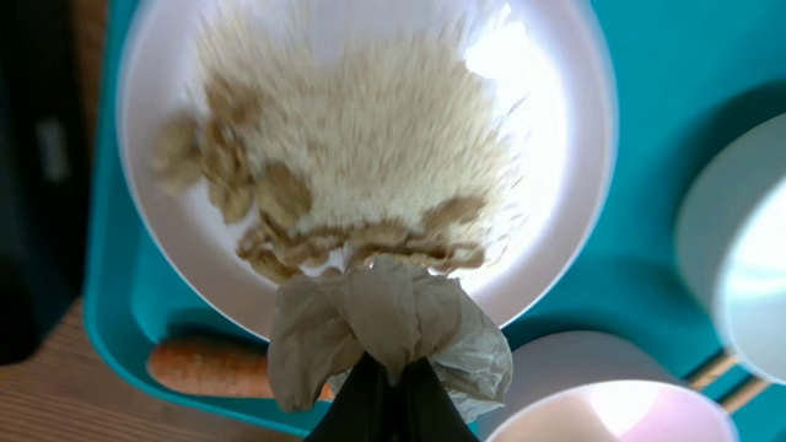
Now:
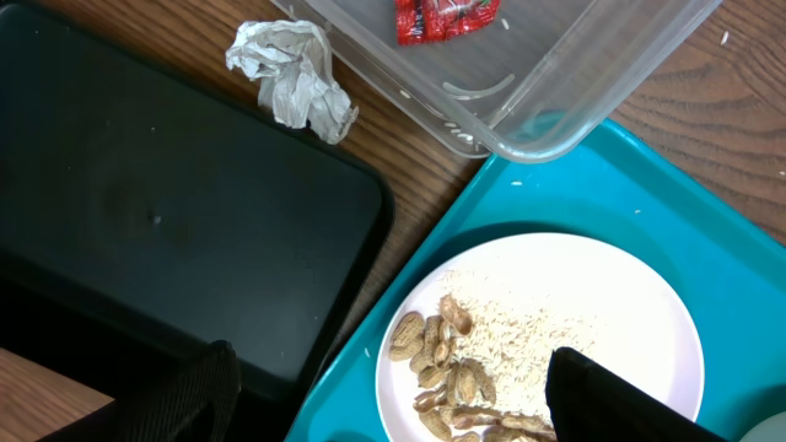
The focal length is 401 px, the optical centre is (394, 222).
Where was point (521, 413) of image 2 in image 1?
[365, 221]
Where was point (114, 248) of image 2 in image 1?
out of view
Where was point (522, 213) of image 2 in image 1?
out of view
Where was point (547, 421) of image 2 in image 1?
[412, 226]
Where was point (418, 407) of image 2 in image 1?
[244, 253]
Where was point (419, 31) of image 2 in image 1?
out of view
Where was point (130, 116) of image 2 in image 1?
out of view
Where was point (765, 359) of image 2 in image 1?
[713, 56]
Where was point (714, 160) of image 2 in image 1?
out of view
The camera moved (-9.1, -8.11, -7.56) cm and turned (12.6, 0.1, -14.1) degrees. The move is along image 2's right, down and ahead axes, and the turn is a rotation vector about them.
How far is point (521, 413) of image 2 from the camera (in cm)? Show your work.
In image 1: (365, 221)
Lens distortion: small
Corrected for the turn = (365, 221) rotated by (-12.6, -0.1, 14.1) degrees = (354, 302)
Shift in x = 354 − 521 = -167 px
Pixels from centre = 354 − 394 = -40 px
Depth = (focal length × move right − pixels from centre × move ahead) / shift = (401 × (-9.1) − (-40) × (-7.56)) / (-167) = (-3649.1 − 302.4) / (-167) = -3951.5 / (-167) = 23.7 cm
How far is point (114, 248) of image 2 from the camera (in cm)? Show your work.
In image 1: out of view, so can't triangulate
Depth ≈ 25.2 cm
